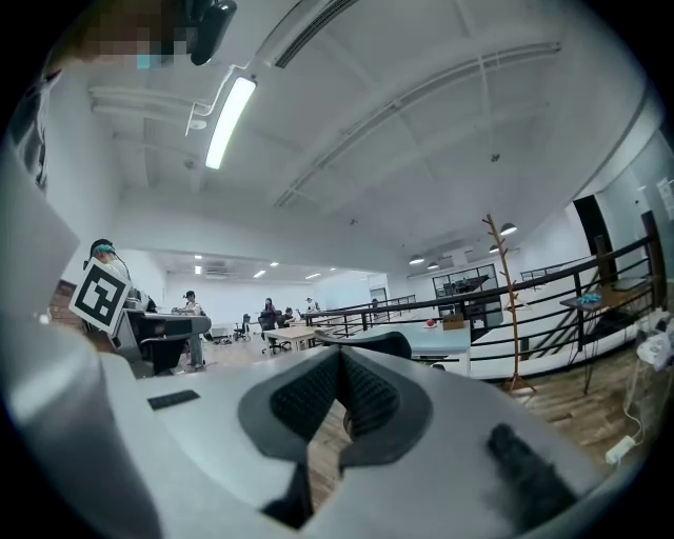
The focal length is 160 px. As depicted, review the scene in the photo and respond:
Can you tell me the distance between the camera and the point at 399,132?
215.9 cm

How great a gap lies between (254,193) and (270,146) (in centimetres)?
124.4

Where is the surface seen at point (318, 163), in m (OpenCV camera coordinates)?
(-0.355, -1.769, 2.402)

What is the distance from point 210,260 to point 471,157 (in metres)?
9.498

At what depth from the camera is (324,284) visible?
22.531 ft

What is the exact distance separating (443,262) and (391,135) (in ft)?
20.315

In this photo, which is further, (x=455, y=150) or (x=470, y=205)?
(x=470, y=205)

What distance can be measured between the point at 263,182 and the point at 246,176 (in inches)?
14.21

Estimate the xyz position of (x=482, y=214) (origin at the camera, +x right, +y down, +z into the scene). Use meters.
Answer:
(5.483, -2.053, 4.678)

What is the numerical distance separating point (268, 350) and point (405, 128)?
16.117 feet

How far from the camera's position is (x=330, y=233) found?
458.8cm

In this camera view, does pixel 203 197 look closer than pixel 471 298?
No

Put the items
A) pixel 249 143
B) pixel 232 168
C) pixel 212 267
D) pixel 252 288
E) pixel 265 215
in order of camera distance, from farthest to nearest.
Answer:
pixel 252 288 > pixel 212 267 > pixel 265 215 > pixel 232 168 > pixel 249 143

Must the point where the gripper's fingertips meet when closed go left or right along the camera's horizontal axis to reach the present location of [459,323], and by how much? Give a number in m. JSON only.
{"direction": "right", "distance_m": 1.131}

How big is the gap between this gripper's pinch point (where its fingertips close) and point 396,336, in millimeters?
406

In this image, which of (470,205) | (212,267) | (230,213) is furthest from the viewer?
(212,267)

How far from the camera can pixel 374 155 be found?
105.23 inches

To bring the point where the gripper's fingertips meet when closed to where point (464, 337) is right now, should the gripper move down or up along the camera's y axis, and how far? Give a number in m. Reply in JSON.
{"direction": "down", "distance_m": 0.489}

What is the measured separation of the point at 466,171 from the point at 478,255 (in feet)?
16.299

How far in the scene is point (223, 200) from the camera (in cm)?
268.9

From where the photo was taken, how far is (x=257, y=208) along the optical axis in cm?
318.2

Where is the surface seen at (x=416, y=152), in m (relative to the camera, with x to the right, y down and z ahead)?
(1.514, -2.279, 2.536)

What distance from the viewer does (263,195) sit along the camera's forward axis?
124.22 inches

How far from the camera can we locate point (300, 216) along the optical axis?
3956mm

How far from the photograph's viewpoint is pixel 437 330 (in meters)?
1.390

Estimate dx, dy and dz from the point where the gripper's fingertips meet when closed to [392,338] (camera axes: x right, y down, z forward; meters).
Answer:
(0.163, 0.156, 0.327)

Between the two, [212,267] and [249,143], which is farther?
[212,267]
